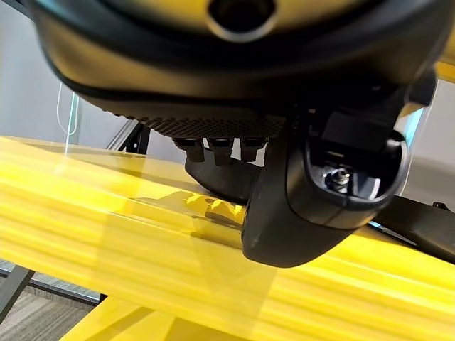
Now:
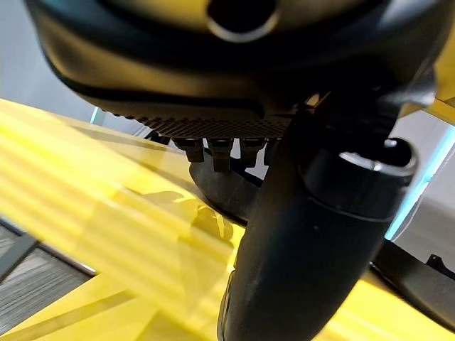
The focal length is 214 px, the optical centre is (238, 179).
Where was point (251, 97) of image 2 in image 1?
on the gripper
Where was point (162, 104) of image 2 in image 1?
on the gripper
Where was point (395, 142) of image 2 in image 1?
on the gripper
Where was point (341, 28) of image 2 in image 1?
on the gripper
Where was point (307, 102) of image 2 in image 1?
on the gripper
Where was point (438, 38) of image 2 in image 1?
on the gripper
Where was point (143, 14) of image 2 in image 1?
on the gripper
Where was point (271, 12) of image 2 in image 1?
on the gripper
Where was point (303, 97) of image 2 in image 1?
on the gripper
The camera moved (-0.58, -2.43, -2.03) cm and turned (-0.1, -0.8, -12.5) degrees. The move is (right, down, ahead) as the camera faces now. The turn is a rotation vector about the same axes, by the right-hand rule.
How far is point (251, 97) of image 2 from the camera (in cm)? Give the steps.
In image 1: it moves with the camera, so can't triangulate
Estimated depth ≈ 5.5 cm
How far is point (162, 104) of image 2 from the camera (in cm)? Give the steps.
In image 1: it moves with the camera, so can't triangulate
Estimated depth ≈ 6.0 cm
